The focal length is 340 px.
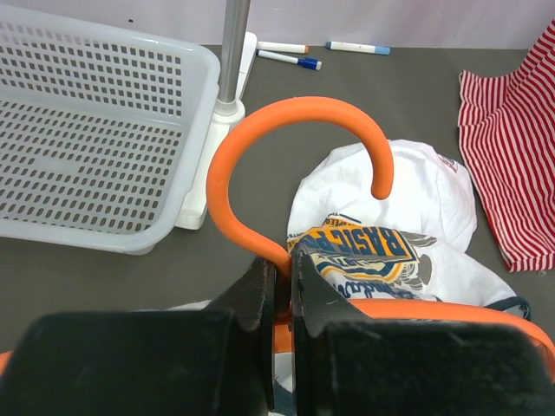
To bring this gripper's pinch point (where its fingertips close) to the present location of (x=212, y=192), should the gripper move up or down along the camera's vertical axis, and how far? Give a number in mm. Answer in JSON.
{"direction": "up", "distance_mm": 24}

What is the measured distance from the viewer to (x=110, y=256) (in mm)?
354

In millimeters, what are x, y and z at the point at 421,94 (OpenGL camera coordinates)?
(245, 199, -589)

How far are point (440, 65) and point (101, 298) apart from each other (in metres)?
0.686

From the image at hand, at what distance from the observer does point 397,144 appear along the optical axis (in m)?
0.403

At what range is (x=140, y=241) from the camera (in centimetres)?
25.8

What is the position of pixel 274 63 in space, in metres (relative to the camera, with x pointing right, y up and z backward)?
(-0.013, 0.244, -0.569)

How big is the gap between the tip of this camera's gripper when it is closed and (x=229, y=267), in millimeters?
232

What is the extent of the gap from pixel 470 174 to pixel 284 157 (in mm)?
276

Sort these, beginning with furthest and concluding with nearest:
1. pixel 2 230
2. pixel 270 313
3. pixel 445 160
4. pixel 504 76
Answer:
pixel 504 76 > pixel 445 160 > pixel 2 230 > pixel 270 313

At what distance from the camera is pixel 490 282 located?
38.7 cm

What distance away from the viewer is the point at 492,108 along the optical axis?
1.961 feet

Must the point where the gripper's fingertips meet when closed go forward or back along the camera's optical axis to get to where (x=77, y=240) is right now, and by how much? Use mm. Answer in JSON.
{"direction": "forward", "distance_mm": 102}

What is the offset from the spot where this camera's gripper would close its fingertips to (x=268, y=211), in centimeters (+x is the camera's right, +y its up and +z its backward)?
(-1.7, 1.5, -26.4)

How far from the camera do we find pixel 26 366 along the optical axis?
32mm

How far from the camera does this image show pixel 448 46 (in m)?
0.687

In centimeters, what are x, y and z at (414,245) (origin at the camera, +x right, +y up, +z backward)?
(14.0, -3.9, -35.6)

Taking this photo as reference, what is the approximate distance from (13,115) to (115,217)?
20.6 centimetres

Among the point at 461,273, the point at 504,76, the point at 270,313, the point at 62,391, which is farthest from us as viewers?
the point at 504,76

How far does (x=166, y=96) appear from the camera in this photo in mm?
429

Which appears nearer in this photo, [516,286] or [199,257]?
[199,257]

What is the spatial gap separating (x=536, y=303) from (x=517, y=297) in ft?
0.154

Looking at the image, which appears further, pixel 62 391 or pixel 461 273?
pixel 461 273

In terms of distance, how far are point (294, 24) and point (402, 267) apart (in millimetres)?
452

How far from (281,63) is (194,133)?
1.031 ft

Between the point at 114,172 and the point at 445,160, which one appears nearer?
the point at 114,172

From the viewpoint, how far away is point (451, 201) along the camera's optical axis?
1.330 feet
